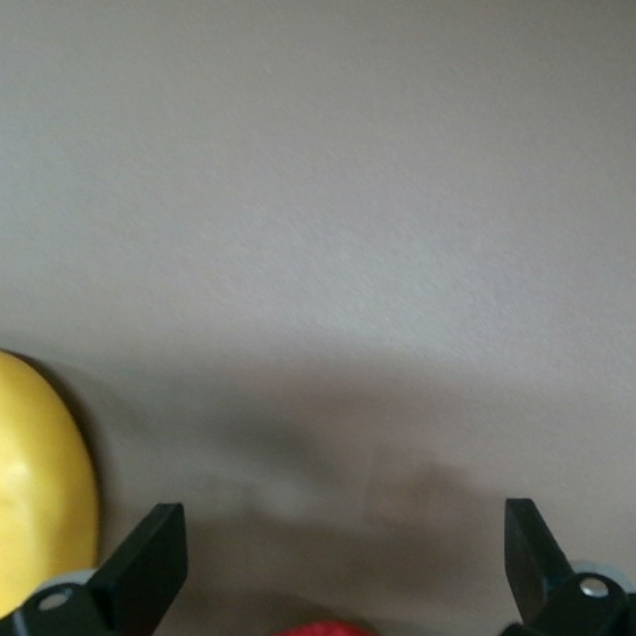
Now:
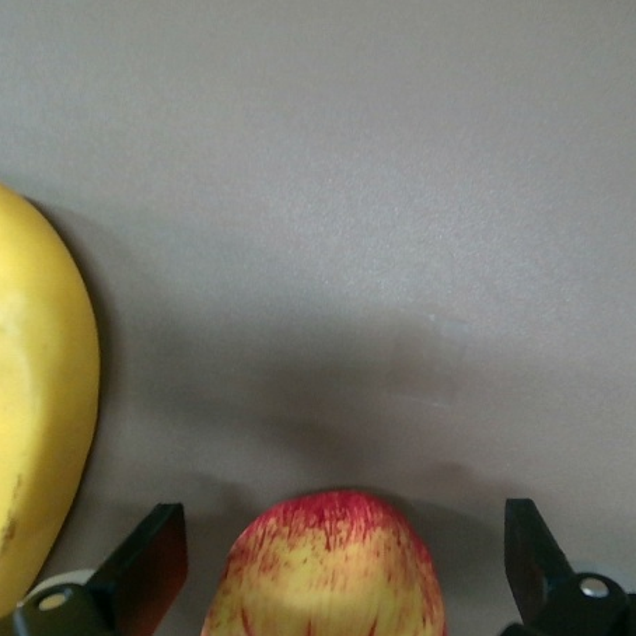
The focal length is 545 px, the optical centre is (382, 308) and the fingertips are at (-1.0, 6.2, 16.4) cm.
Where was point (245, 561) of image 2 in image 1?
out of view
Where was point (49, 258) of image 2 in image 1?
[50, 427]
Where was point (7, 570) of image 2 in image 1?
out of view
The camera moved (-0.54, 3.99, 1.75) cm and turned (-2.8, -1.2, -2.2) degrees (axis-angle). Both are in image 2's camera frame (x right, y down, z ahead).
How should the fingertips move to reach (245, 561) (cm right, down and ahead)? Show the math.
In image 1: out of view, so can't triangulate
Depth by eye: about 14.5 cm
Right of the camera = (x - centre x) * depth / focal length = (245 - 382) * 14.5 / 545 = -3.6 cm
Down from the camera = (y - centre y) * depth / focal length = (561 - 308) * 14.5 / 545 = 6.7 cm
Offset = (right, down, depth) - fingertips = (-3.6, 6.7, 14.5) - (-1.0, 6.2, 16.4) = (-2.6, 0.5, -1.9) cm
If I closed now, would that point be between the fingertips? maybe
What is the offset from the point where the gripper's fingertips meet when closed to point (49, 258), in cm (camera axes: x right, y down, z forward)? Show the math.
In image 1: (50, 427)
Lens distortion: small
Corrected for the turn = (50, 427) rotated by (2.8, 1.2, 2.2) degrees = (65, 386)
Parallax in y = 386 - 258 = 128 px
Pixels from centre = 386 - 308 = 78 px
Depth = (focal length * move down - pixels from centre * move ahead) / parallax = (545 * 3.99 - 78 * 1.75) / 128 = (2174.55 - 136.5) / 128 = 2038.05 / 128 = 15.9 cm
Right of the camera = (x - centre x) * depth / focal length = (49 - 382) * 15.9 / 545 = -9.7 cm
Down from the camera = (y - centre y) * depth / focal length = (258 - 308) * 15.9 / 545 = -1.5 cm
Offset = (right, down, depth) - fingertips = (-9.7, -1.5, 15.9) - (-1.0, 6.2, 16.4) = (-8.7, -7.7, -0.5) cm
If I closed now, would that point be between the fingertips? no
